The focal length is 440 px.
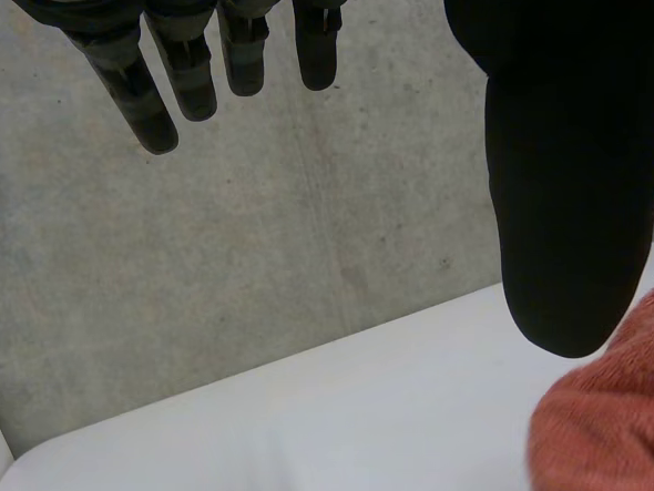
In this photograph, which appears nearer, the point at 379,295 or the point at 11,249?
the point at 11,249

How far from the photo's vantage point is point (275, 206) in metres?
0.720

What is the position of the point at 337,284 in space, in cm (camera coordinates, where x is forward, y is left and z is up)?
(76.8, -1.9, -6.9)

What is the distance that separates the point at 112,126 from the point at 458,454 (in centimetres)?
62.8

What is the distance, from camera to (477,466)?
420 millimetres

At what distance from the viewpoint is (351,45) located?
720mm

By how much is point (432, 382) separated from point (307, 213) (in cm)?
33.7

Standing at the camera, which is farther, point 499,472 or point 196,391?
point 196,391

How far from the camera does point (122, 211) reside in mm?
659

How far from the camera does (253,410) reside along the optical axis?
610 mm

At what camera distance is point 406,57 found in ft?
2.450

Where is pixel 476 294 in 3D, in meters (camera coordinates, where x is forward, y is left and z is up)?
(0.823, -0.285, -0.093)

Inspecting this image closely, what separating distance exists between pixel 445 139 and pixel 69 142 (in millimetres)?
605

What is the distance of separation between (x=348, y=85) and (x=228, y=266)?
358 mm

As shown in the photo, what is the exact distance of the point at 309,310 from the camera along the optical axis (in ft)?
2.496

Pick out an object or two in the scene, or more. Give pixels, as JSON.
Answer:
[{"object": "towel", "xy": [626, 425]}]

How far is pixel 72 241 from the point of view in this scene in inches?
25.40

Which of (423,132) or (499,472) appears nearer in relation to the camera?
(499,472)
